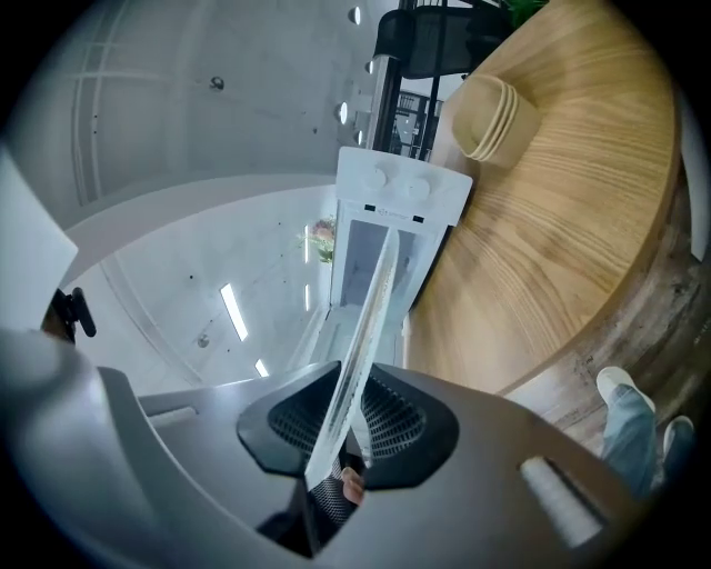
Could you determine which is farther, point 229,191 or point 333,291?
point 229,191

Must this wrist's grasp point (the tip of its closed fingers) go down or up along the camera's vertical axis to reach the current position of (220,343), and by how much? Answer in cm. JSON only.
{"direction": "down", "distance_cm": 114.6}

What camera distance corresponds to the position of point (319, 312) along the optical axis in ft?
18.405

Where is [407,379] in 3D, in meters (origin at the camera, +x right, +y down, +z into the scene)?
(0.027, 0.051, 0.078)

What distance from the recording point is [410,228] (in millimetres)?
337

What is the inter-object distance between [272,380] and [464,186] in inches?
13.95

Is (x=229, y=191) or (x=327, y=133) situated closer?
(x=229, y=191)

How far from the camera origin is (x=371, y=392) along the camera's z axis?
9.3 cm

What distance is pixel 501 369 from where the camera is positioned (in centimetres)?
13.2

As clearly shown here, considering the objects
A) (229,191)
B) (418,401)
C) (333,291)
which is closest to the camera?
(418,401)

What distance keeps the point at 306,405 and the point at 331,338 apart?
385 mm

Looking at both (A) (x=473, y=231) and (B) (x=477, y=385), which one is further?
(A) (x=473, y=231)

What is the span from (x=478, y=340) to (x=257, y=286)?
12.412 ft

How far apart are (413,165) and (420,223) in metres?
0.122

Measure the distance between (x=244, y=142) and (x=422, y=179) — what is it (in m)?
2.654

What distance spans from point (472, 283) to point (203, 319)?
3393mm

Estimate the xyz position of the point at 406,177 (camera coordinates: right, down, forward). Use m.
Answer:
(0.084, -0.173, 0.248)

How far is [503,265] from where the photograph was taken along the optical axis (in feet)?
0.544

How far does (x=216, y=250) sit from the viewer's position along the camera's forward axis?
2.186 metres

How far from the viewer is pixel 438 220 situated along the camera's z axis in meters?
0.296

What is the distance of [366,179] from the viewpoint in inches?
10.34

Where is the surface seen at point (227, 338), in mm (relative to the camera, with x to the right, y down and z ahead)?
(-2507, 1123, 2707)

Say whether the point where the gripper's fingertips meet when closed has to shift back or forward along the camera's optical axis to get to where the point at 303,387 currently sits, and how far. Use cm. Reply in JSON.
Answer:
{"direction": "back", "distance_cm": 3.6}

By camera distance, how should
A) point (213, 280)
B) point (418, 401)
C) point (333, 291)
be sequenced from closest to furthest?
point (418, 401) < point (333, 291) < point (213, 280)

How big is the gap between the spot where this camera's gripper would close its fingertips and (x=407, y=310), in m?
0.405

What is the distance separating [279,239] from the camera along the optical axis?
3474mm

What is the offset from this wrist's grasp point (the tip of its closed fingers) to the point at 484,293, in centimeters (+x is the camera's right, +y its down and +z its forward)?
(18.1, -3.5, 8.7)
